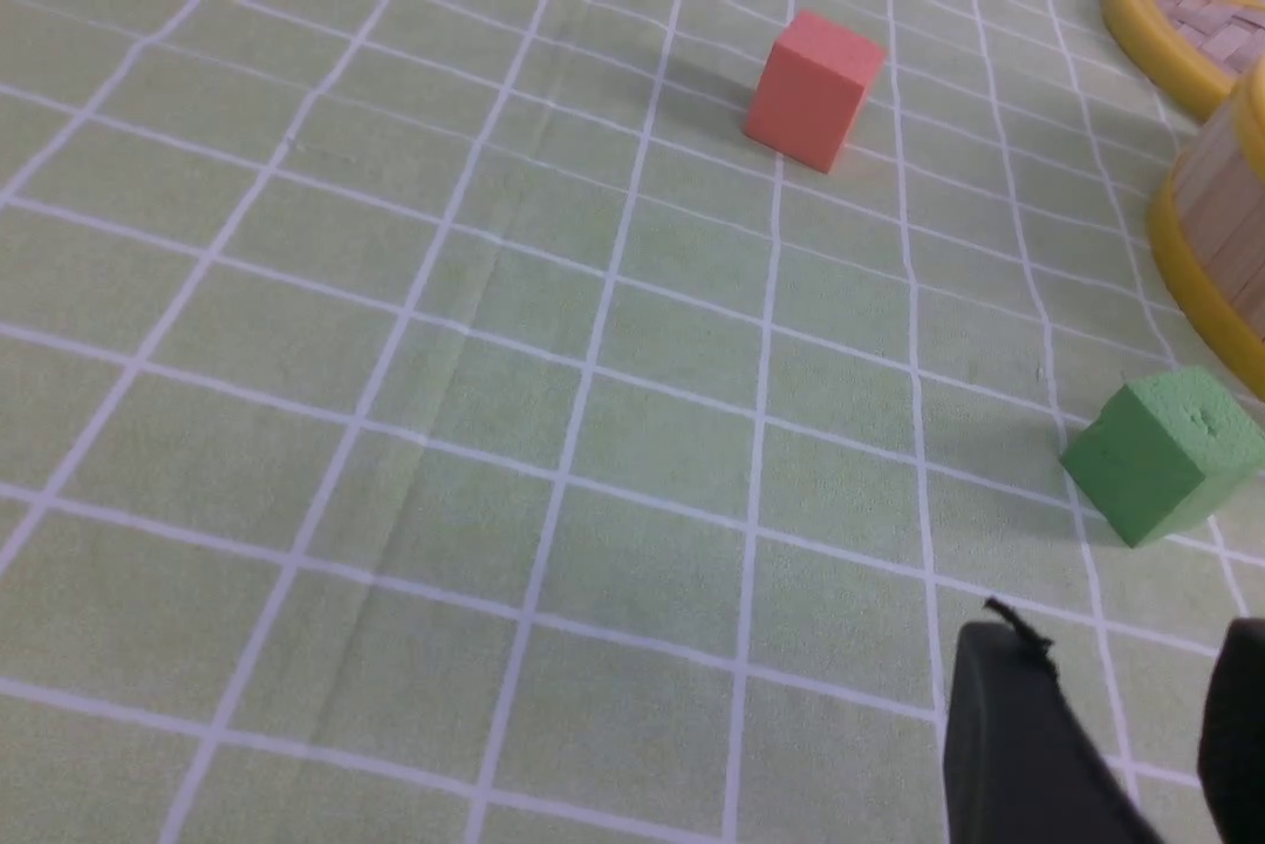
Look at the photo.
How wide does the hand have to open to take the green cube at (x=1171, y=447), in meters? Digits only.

0.049

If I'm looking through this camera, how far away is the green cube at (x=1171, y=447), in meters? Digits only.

0.284

